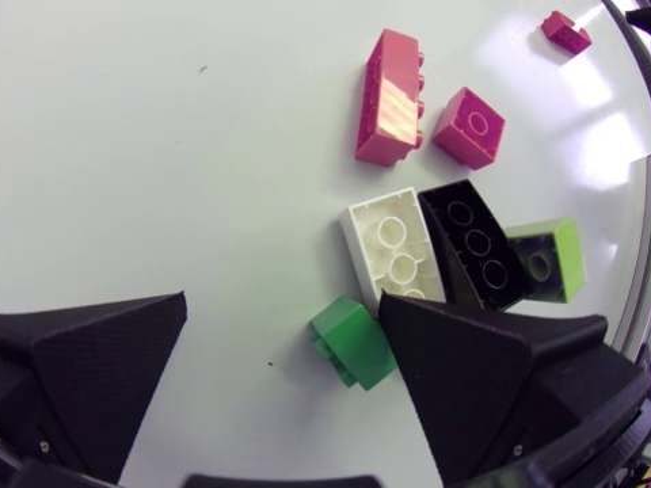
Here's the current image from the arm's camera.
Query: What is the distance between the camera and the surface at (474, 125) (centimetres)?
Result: I'd estimate 14.6cm.
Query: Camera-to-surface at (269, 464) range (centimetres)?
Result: Approximately 13.2cm.
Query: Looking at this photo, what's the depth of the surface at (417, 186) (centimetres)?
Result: That's 15.4cm.
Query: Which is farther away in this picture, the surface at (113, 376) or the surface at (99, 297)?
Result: The surface at (99, 297) is the more distant one.
